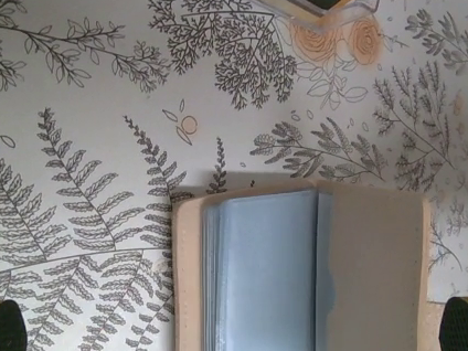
<question>Quick one: lateral offset from the jaws to the tan card holder seen at [369, 312]?</question>
<answer>59mm to the right</answer>
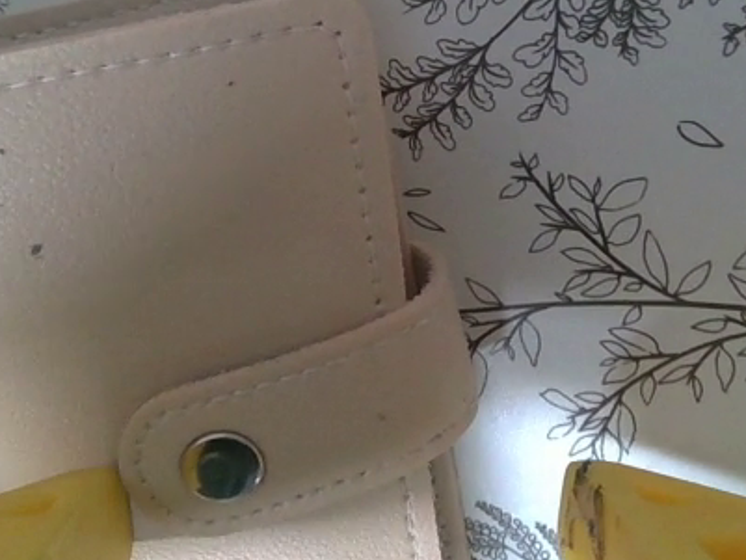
<question>Quick one: lateral offset from the jaws to the strap seen at [294, 400]?</question>
<answer>6mm to the left</answer>
